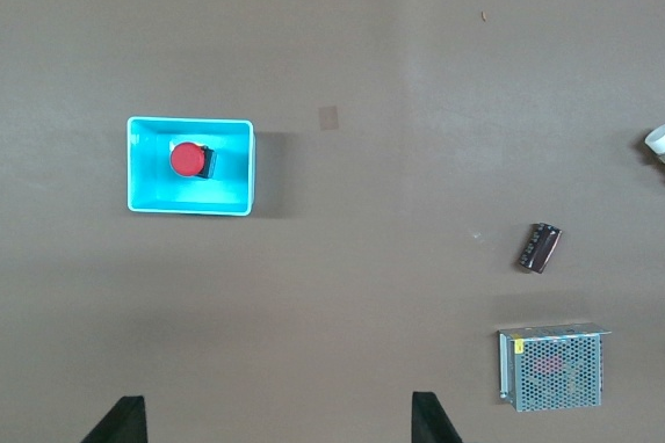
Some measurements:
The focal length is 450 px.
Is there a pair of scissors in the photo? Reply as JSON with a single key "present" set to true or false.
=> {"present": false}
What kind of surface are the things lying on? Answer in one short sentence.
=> They are on a plain, flat, greyish-brown surface.
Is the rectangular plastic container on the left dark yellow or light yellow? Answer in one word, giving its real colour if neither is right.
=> Cyan
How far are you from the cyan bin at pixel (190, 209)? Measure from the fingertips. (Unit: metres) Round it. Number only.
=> 0.40
